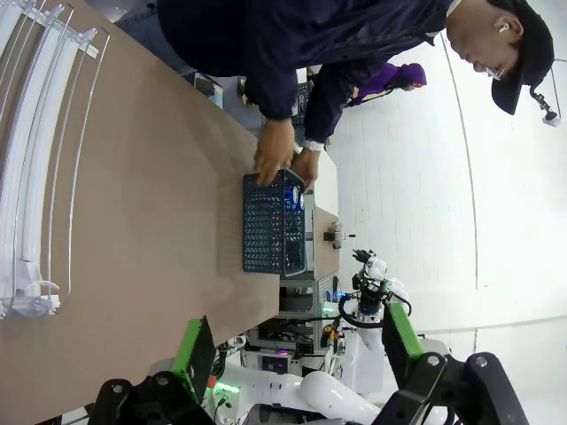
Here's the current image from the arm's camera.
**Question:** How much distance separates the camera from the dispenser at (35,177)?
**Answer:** The dispenser at (35,177) sits 30.3 centimeters from the camera.

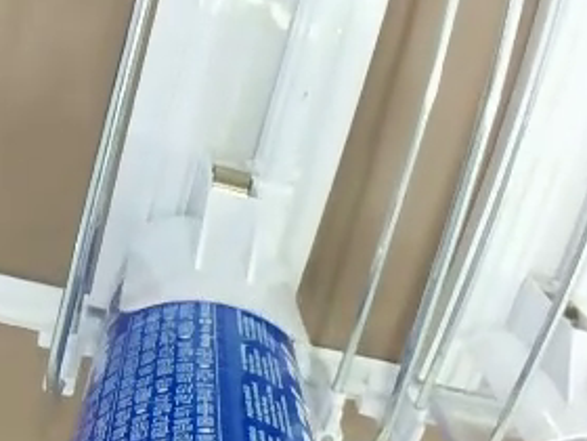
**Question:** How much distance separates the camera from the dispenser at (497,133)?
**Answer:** The dispenser at (497,133) sits 24.2 centimeters from the camera.

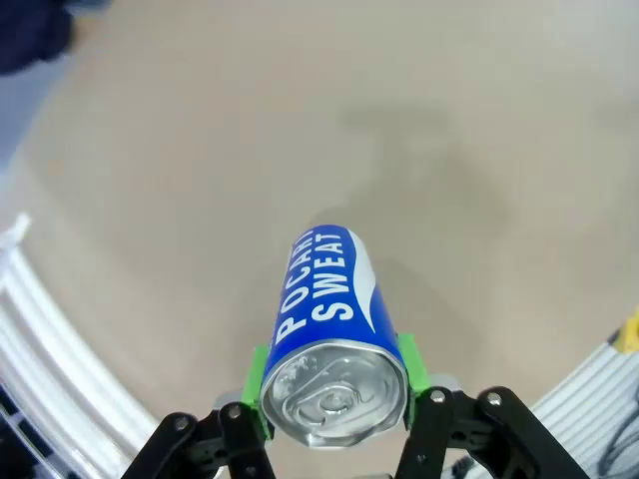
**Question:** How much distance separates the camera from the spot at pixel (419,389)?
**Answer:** The spot at pixel (419,389) sits 11.0 centimeters from the camera.

